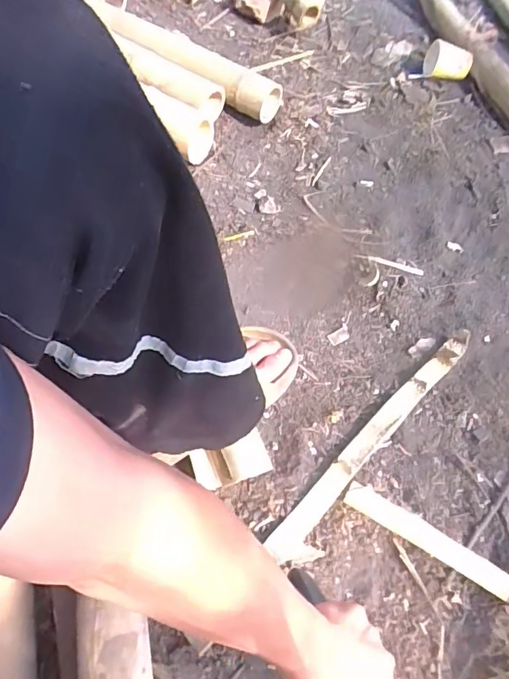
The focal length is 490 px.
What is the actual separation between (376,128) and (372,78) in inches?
5.70

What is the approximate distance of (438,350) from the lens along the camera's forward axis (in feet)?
2.315

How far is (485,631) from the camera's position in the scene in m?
0.559

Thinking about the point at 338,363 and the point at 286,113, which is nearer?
the point at 338,363

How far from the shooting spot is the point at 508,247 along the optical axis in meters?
0.817

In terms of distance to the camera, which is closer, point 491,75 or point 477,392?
point 477,392

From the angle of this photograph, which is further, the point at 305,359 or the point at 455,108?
the point at 455,108

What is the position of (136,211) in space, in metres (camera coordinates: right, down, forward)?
(-0.045, -0.048, 0.187)

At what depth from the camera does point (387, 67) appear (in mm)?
1037

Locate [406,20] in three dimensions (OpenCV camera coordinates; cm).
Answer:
(33.1, -69.2, 107.3)

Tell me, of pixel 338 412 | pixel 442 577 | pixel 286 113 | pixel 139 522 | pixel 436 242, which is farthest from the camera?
pixel 286 113

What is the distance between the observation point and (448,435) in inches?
26.05

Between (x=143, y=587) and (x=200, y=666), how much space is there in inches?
14.49

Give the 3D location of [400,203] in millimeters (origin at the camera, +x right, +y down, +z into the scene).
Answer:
(253, -236, 858)

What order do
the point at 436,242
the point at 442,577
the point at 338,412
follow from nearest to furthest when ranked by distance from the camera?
1. the point at 442,577
2. the point at 338,412
3. the point at 436,242

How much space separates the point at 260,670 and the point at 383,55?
1.117 meters

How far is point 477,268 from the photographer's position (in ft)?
2.631

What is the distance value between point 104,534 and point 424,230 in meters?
0.767

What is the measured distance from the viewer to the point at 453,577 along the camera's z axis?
575 mm

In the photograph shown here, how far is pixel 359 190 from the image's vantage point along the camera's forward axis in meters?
0.876

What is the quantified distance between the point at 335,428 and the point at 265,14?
2.867 feet

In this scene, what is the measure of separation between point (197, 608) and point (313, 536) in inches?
14.30

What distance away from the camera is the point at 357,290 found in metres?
0.753
